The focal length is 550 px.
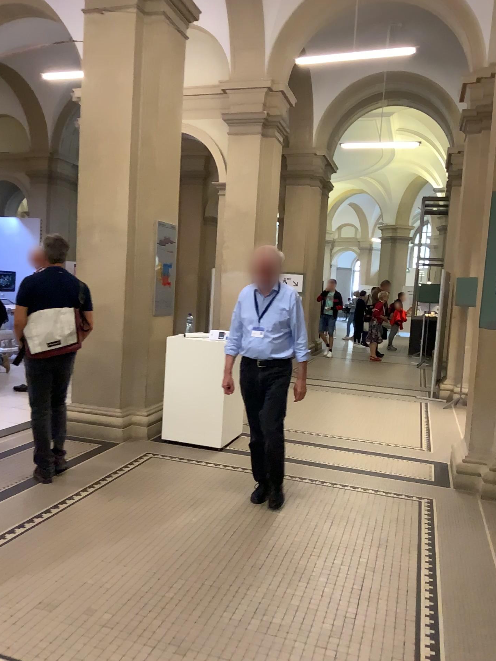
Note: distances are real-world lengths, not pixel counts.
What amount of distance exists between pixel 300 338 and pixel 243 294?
0.51m

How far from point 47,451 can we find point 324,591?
2.35 meters

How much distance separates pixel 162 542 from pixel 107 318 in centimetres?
236

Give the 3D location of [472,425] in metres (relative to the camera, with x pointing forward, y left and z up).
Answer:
(4.59, -1.86, -0.78)

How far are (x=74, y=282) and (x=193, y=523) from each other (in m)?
1.90

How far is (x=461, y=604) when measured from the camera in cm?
274

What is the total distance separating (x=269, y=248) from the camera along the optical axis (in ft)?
12.2

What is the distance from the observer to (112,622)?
241cm

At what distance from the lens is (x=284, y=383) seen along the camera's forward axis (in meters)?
3.79

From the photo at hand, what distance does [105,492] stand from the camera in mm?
3894

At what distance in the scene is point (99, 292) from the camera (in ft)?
16.2

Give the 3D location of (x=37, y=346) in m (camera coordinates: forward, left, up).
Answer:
(3.88, 1.47, -0.11)

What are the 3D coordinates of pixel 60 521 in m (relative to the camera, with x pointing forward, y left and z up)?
(3.41, 1.15, -1.17)

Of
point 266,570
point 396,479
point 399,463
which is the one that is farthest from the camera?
point 399,463

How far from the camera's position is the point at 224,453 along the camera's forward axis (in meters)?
4.90

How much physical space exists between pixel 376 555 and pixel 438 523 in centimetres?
74

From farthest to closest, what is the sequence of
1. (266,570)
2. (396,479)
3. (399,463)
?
(399,463) > (396,479) > (266,570)

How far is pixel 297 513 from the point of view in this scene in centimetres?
371

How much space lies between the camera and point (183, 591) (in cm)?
269

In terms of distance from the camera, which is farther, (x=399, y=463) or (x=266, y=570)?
(x=399, y=463)

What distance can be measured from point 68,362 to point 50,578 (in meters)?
1.68
